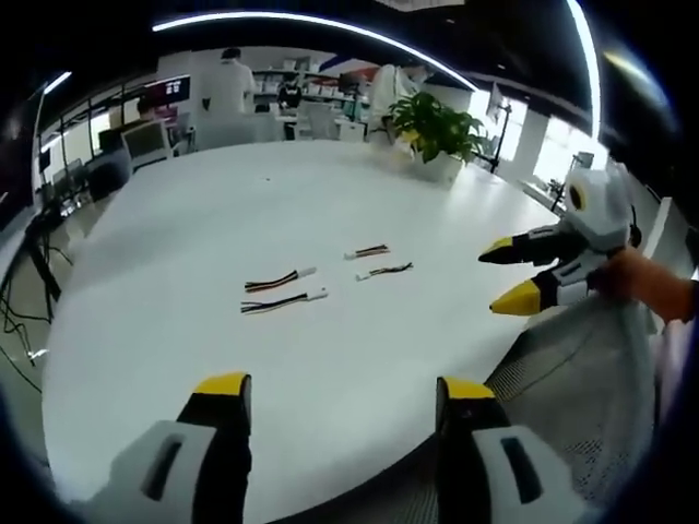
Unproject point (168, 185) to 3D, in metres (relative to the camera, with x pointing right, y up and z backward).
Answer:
(-0.530, 0.252, -0.488)

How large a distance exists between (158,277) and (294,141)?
1058mm

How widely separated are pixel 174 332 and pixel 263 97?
5572 mm

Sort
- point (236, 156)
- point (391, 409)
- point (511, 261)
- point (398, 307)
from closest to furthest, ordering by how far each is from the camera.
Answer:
point (391, 409) < point (511, 261) < point (398, 307) < point (236, 156)

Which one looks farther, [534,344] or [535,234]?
[534,344]

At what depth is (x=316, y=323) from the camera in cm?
23.7

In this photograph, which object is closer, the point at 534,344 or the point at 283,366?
the point at 283,366

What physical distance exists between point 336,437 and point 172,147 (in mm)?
2682

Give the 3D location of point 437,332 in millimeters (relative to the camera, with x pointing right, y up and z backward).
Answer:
(103, -72, -249)

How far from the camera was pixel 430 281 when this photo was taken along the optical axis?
1.046 ft

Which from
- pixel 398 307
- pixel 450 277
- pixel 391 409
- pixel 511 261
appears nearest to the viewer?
pixel 391 409

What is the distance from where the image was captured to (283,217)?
398 mm

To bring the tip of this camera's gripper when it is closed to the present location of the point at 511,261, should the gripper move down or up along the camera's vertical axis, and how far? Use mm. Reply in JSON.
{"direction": "up", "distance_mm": 60}

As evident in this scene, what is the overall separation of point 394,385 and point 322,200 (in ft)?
1.30

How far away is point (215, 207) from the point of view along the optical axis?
40.0cm

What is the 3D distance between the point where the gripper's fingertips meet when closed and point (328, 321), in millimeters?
120

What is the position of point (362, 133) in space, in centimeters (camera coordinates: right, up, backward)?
(18.9, 202.1, -297.0)

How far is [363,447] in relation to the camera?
0.477ft

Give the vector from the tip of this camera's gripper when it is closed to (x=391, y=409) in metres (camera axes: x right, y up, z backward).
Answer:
(0.040, -0.072, -0.050)

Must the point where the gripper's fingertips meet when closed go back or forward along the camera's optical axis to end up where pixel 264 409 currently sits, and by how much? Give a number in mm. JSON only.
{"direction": "forward", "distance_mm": 34}

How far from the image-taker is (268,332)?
0.22 meters

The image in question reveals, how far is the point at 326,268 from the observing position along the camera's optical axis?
30.9cm

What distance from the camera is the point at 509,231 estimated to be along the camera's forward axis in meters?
0.55

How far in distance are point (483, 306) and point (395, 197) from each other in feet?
1.20

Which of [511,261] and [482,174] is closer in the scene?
[511,261]

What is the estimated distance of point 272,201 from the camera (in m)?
0.45

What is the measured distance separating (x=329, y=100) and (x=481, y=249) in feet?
18.21
